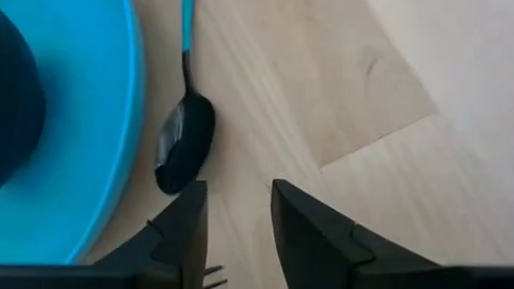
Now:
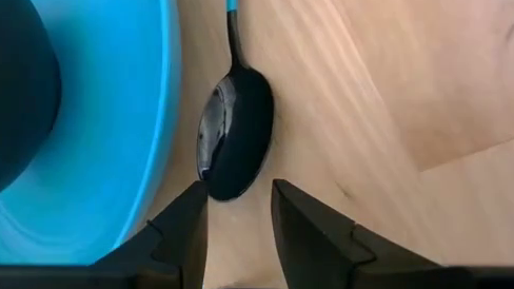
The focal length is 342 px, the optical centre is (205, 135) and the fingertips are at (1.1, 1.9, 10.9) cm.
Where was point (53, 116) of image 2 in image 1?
[36, 138]
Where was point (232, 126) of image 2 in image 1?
[179, 134]
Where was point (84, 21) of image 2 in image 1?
[69, 61]
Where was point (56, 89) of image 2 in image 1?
[41, 115]
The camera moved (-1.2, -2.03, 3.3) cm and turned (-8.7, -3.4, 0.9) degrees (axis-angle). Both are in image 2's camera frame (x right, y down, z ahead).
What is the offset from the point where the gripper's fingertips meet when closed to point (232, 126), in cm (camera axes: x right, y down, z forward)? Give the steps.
Same point in image 1: (179, 134)
Lens distortion: small
Corrected for the turn = (179, 134) rotated by (8.7, 3.4, -0.9) degrees = (199, 82)
Parallax in y = 82 - 126 = -44 px
Pixels from centre = 82 - 135 = -53 px
Depth = (focal length * move down - pixels from centre * move ahead) / parallax = (342 * (-2.03) - (-53) * 3.3) / (-44) = (-694.26 - (-174.9)) / (-44) = -519.36 / (-44) = 11.8 cm
Right of the camera = (x - centre x) * depth / focal length = (232 - 205) * 11.8 / 342 = 0.9 cm
Down from the camera = (y - centre y) * depth / focal length = (126 - 135) * 11.8 / 342 = -0.3 cm
Offset = (right, down, depth) - fingertips = (0.9, -0.3, 11.8) - (1.1, 1.9, 10.9) = (-0.2, -2.2, 0.9) cm
Between the fingers? no
